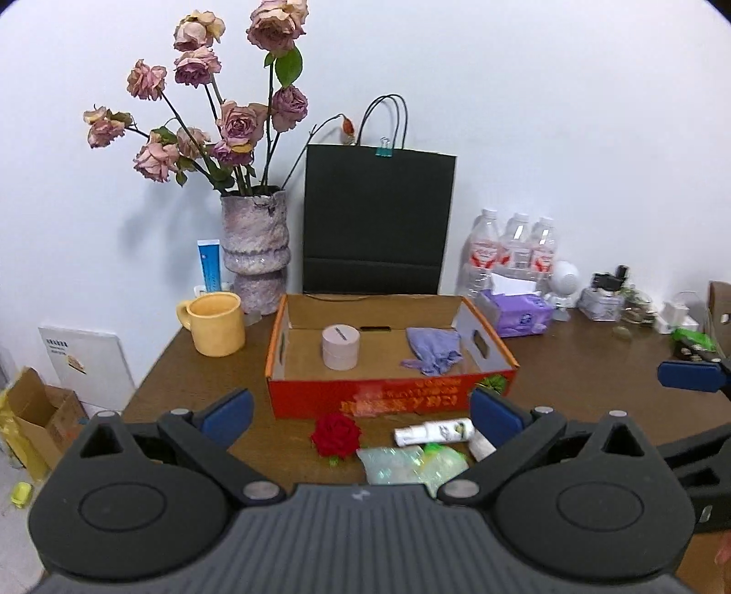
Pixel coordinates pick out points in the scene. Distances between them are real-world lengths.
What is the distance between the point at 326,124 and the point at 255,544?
67.8 centimetres

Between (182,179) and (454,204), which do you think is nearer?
(182,179)

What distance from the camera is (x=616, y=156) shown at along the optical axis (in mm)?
606

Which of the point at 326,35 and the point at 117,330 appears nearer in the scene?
the point at 326,35

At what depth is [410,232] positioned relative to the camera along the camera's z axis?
0.579 meters

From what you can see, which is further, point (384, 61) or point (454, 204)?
point (454, 204)

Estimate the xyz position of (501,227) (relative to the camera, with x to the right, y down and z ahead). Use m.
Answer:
(0.306, -0.176, 0.697)

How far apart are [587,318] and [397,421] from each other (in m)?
0.615

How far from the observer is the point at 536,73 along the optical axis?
1.753 ft

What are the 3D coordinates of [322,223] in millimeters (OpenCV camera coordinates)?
(-68, -143, 571)

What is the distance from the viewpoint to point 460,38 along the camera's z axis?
509 mm

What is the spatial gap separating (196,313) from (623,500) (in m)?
0.603

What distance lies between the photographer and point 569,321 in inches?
27.90

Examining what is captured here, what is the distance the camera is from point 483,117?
590 mm

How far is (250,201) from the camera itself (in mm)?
542

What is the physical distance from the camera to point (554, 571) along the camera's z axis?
0.112 ft

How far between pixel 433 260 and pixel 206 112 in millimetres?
552
